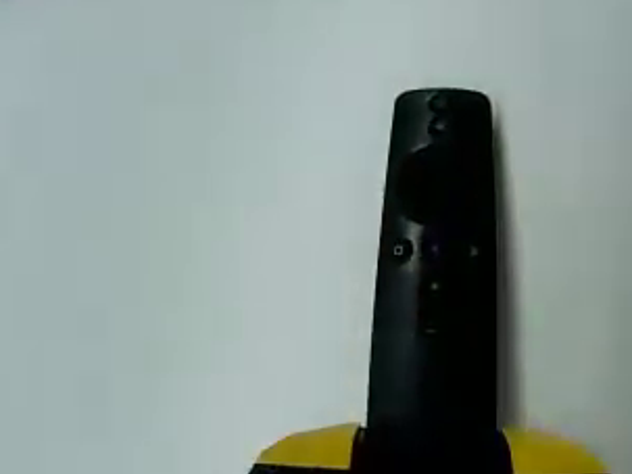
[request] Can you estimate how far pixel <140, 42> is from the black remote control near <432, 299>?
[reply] Roughly 24.9 cm.
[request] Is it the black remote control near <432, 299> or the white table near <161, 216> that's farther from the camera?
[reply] The white table.
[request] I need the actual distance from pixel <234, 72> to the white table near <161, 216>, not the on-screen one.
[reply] Roughly 8.0 cm.
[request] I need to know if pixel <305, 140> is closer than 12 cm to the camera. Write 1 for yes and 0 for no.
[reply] 0
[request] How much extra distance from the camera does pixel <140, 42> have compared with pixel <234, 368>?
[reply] Roughly 9.0 cm.
